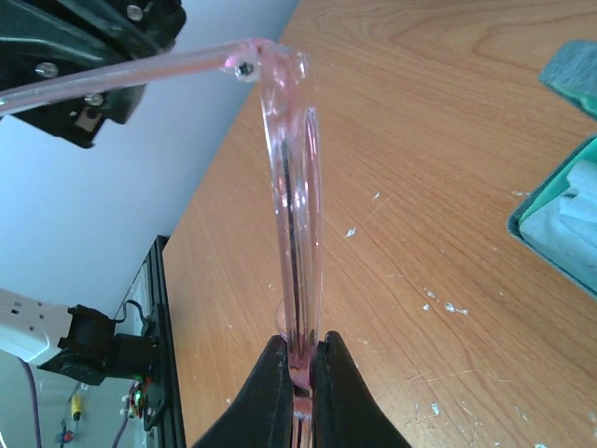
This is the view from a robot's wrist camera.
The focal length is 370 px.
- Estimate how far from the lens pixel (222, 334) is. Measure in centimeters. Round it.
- About 44 centimeters.
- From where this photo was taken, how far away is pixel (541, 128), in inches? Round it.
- About 9 inches.
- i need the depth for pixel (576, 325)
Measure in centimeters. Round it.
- About 17 centimeters.
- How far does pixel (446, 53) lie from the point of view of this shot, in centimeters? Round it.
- About 30 centimeters.
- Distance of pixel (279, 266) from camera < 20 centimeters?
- No.
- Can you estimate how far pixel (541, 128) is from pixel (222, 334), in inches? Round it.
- About 15 inches.
